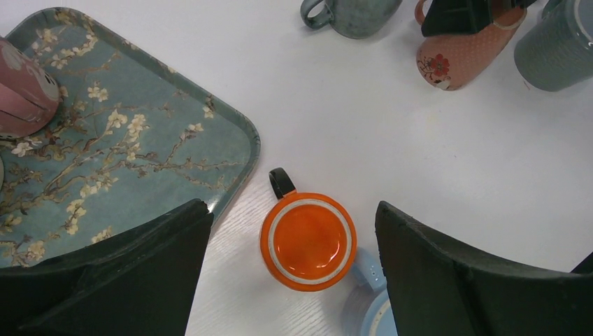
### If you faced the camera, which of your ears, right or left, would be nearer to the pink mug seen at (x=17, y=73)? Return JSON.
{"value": "right"}

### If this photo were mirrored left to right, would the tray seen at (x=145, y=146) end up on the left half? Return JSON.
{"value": "no"}

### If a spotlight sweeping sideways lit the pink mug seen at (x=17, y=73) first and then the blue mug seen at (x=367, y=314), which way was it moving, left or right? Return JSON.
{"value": "right"}

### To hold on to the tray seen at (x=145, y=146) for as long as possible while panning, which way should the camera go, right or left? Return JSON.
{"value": "left"}

